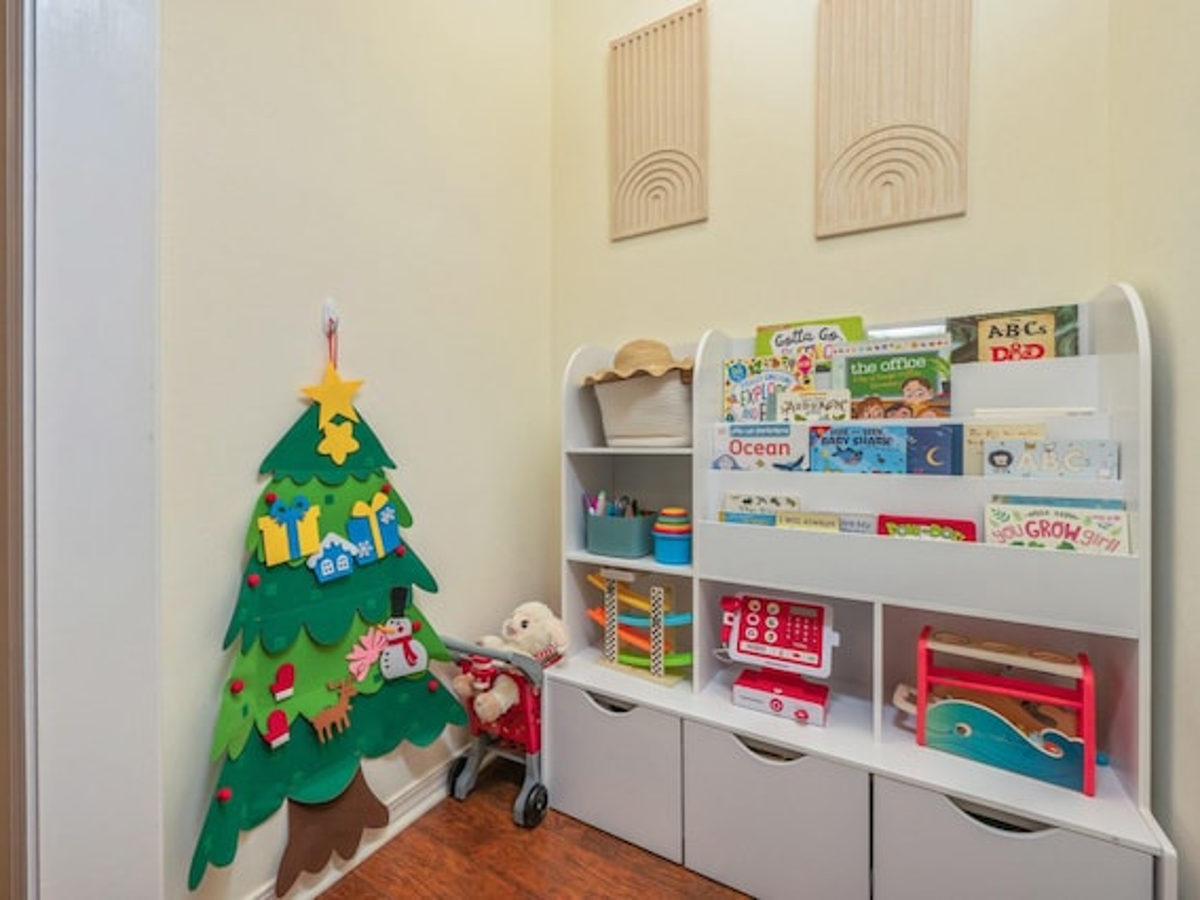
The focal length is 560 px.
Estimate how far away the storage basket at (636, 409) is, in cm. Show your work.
Opposite edges: (597, 405), (692, 406)
Physical size ≈ 25.4 cm
Apparent size = sqrt((692 - 597)^2 + (406 - 405)^2) = 95 px
Distance from the camera = focal length * physical size / apparent size = 560 * 25.4 / 95 = 149.7 cm
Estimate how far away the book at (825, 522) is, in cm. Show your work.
Opposite edges: (775, 519), (876, 524)
Physical size ≈ 22.9 cm
Apparent size = sqrt((876 - 775)^2 + (524 - 519)^2) = 101 px
Distance from the camera = focal length * physical size / apparent size = 560 * 22.9 / 101 = 127.0 cm
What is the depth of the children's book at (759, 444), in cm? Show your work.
Opposite edges: (713, 446), (809, 448)
Physical size ≈ 23.6 cm
Apparent size = sqrt((809 - 713)^2 + (448 - 446)^2) = 96 px
Distance from the camera = focal length * physical size / apparent size = 560 * 23.6 / 96 = 137.7 cm
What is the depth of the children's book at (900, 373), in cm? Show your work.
Opposite edges: (837, 373), (950, 373)
Physical size ≈ 26.1 cm
Apparent size = 950 - 837 = 113 px
Distance from the camera = focal length * physical size / apparent size = 560 * 26.1 / 113 = 129.3 cm
